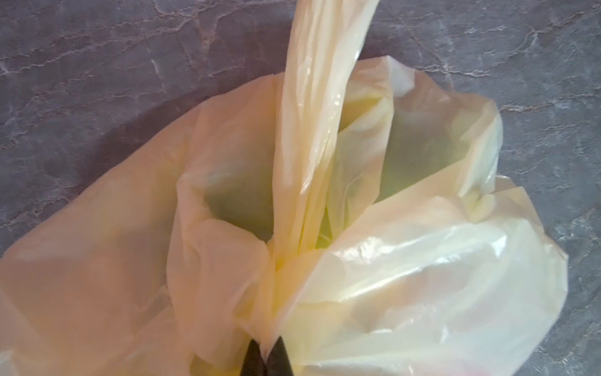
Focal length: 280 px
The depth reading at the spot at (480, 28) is 21.8 centimeters.
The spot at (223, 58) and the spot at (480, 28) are 18.2 centimeters apart.
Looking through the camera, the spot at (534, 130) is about 21.9 centimeters away.
